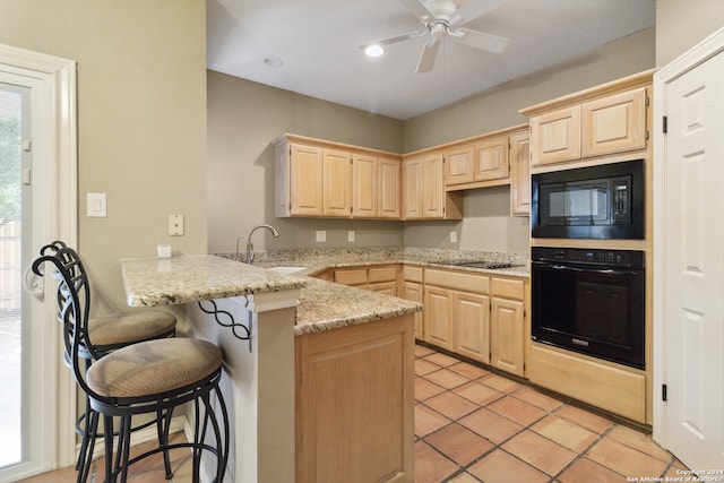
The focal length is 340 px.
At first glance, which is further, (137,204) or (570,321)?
(570,321)

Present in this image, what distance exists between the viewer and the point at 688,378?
175 centimetres

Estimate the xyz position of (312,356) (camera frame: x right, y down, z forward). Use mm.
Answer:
(-166, 389, 1141)

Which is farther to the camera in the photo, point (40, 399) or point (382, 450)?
point (40, 399)

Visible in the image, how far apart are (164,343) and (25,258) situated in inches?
40.4

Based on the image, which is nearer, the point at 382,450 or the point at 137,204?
the point at 382,450

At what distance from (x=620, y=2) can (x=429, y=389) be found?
9.90 ft

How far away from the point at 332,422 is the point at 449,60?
303 centimetres

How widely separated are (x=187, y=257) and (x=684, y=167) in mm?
2751

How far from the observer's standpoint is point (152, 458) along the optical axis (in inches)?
71.0

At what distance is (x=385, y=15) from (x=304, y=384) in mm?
2435

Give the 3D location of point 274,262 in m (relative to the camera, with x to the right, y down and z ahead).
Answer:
(-0.92, 0.22, 3.54)

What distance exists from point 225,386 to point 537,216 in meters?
2.37

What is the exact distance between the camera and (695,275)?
67.3 inches

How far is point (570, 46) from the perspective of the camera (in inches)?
110

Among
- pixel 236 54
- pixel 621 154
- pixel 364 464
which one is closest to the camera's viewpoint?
pixel 364 464

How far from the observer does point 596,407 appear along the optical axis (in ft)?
7.43

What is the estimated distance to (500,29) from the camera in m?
2.56

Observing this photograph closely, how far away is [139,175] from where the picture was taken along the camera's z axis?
1904 mm

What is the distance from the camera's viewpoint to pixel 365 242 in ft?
14.3

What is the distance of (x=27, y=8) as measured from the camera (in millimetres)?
1625

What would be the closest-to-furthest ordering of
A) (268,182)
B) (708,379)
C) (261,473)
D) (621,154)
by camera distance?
1. (261,473)
2. (708,379)
3. (621,154)
4. (268,182)

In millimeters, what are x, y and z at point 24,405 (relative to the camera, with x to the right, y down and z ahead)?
(-1681, 816, 1686)
